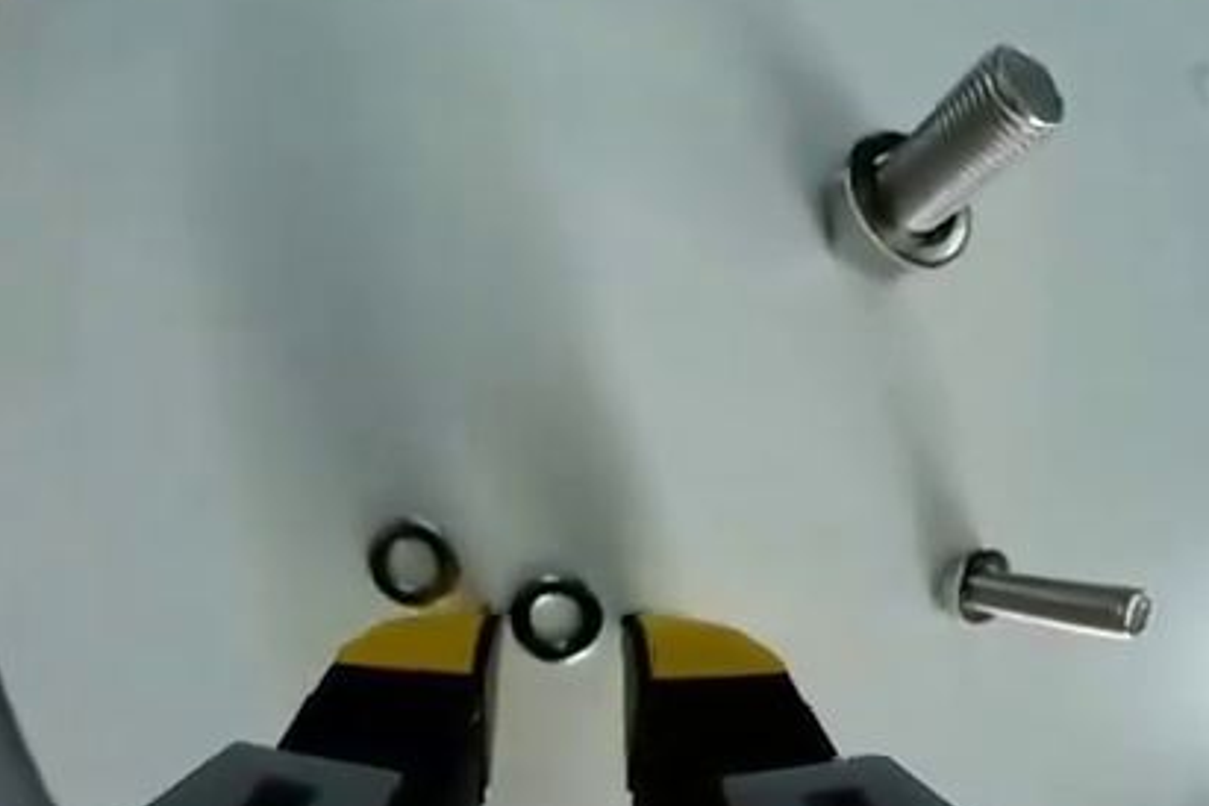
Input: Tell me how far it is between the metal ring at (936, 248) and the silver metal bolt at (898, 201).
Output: 1.6 cm
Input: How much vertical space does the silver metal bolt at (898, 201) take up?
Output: I'd say 6.7 cm.
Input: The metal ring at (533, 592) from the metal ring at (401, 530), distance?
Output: Somewhere around 3.1 cm.
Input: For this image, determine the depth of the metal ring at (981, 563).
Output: The camera is 11.6 cm from the metal ring at (981, 563).
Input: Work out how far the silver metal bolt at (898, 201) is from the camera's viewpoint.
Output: 11.8 cm from the camera.
